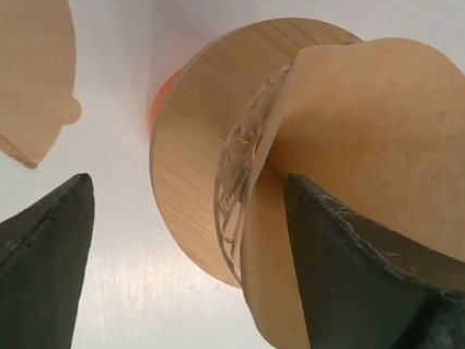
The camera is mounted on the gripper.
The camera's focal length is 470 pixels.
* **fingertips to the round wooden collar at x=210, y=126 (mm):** 46
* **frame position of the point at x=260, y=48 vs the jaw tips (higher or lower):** higher
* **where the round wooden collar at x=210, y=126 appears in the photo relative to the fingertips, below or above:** above
